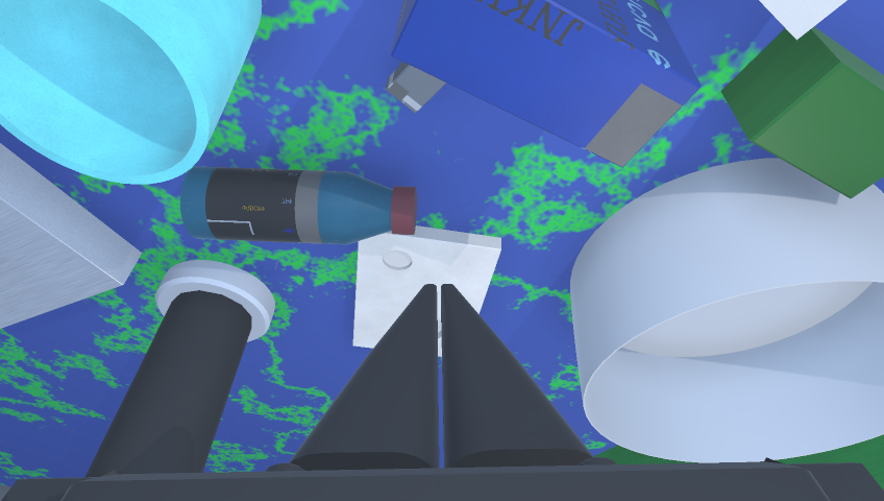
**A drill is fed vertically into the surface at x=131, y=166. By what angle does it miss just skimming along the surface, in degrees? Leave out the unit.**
2

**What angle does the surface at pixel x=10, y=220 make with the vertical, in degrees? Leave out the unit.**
90

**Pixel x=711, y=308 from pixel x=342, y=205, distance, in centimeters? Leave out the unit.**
30.0

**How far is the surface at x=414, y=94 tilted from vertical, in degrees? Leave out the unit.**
90

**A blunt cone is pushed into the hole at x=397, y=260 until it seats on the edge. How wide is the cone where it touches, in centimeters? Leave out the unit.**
2.2

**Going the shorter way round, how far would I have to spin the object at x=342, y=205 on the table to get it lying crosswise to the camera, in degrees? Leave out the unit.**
0

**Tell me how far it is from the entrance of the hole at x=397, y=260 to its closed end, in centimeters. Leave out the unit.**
0.3

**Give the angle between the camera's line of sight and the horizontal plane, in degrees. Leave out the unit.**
43

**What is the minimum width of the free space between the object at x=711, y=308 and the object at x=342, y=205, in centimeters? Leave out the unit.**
12.1

